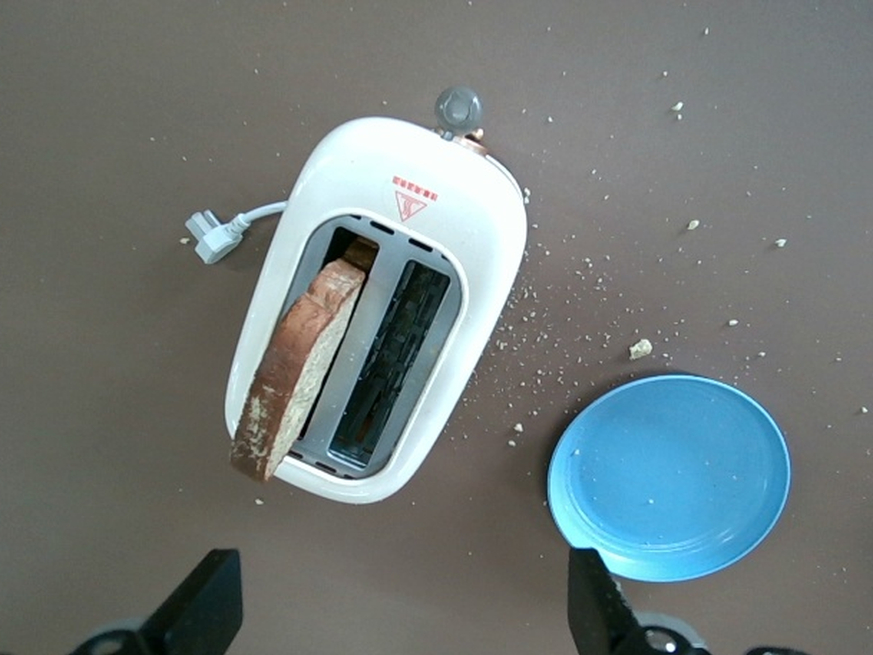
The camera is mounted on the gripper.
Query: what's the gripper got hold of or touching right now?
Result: its right finger looks to be at the edge of the blue plate, but nothing is gripped between the fingers.
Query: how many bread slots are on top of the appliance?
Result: there are two slots.
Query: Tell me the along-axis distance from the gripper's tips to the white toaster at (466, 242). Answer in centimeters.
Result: 12.9 cm
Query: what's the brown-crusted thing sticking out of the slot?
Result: it's a slice of bread.
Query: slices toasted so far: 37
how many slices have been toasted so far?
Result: 37 slices have been toasted so far.
